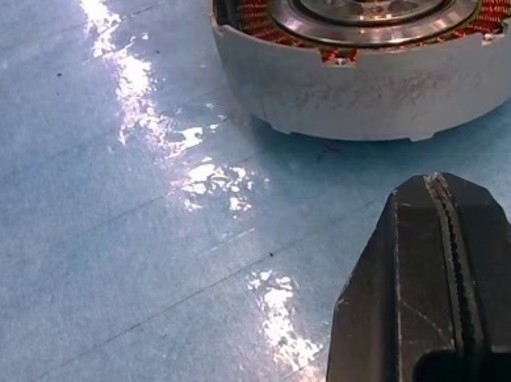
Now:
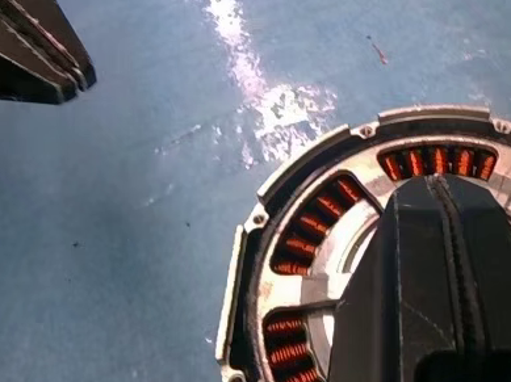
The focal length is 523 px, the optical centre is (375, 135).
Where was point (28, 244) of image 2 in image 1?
[9, 77]
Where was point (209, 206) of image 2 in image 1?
[168, 37]
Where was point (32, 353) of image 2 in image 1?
[25, 131]
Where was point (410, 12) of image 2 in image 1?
out of view
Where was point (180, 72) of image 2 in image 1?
out of view
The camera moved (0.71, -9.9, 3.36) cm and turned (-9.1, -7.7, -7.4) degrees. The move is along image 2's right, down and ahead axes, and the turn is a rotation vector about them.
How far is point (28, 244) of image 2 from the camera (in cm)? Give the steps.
In image 1: (9, 77)
Lens distortion: too large to triangulate
Estimated depth ~ 15.7 cm
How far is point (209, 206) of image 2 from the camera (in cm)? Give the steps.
In image 1: (168, 37)
Lens distortion: small
With the camera's turn undone = (168, 37) rotated by (9.1, 7.7, 7.4) degrees = (258, -68)
Parallax in y = -68 - 206 = -274 px
Pixels from centre = -68 - 135 = -203 px
Depth = (focal length * move down - pixels from centre * move ahead) / parallax = (523 * (-9.9) - (-203) * 3.36) / (-274) = (-5177.7 - (-682.08)) / (-274) = -4495.62 / (-274) = 16.4 cm
